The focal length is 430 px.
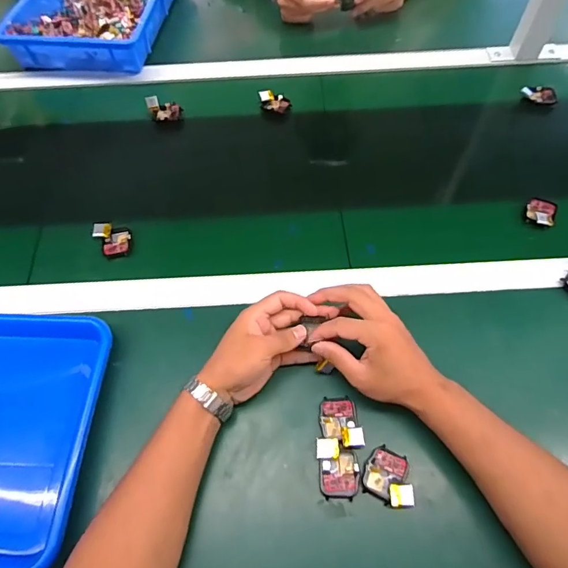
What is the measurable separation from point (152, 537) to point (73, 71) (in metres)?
0.74

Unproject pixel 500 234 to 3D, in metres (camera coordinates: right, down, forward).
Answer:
(0.288, -0.066, 0.578)

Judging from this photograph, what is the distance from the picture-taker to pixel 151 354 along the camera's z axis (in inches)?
19.73

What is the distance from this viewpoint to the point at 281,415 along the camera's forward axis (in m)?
0.46

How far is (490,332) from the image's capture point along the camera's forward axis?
1.669 ft

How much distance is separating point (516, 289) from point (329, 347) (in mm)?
259

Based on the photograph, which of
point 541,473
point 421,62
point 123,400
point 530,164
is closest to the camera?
point 541,473

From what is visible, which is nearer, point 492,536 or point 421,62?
point 492,536

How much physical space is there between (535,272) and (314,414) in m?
0.33

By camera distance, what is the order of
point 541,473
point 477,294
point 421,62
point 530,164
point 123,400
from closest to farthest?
point 541,473 → point 123,400 → point 477,294 → point 421,62 → point 530,164

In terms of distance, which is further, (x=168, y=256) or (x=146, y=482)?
(x=168, y=256)

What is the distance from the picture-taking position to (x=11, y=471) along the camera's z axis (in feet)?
1.44

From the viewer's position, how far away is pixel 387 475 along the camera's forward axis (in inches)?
16.65

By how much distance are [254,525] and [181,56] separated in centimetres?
74.2

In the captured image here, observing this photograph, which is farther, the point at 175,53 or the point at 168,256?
the point at 175,53

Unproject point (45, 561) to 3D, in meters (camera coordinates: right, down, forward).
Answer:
(-0.207, 0.241, 0.377)

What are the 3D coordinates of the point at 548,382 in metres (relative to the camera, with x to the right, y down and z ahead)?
(0.294, 0.110, 0.482)

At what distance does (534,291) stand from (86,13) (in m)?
0.83

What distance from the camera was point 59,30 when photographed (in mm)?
750

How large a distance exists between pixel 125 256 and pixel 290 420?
0.29m

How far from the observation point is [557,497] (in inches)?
13.92

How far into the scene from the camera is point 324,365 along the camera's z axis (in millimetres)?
463

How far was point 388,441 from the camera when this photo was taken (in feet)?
1.45
